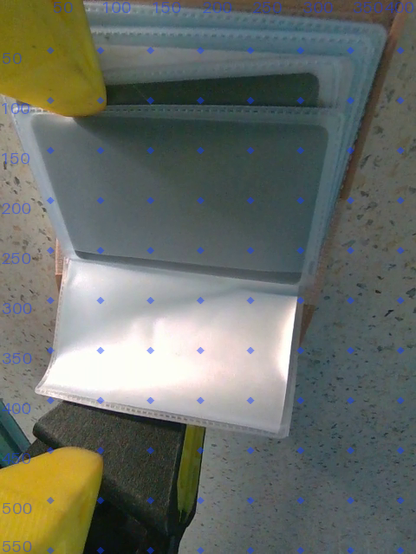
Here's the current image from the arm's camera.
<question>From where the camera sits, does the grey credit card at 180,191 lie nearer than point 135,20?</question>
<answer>No</answer>
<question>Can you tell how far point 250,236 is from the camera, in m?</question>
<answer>Approx. 0.108 m</answer>
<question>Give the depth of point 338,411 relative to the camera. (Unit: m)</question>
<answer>Approx. 0.176 m</answer>
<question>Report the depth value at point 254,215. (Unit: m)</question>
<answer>Approx. 0.103 m</answer>
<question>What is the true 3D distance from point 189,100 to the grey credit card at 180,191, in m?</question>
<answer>Approx. 0.025 m</answer>
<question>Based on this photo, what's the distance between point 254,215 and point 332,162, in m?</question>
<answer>Approx. 0.026 m</answer>
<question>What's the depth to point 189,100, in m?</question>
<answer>Approx. 0.088 m</answer>
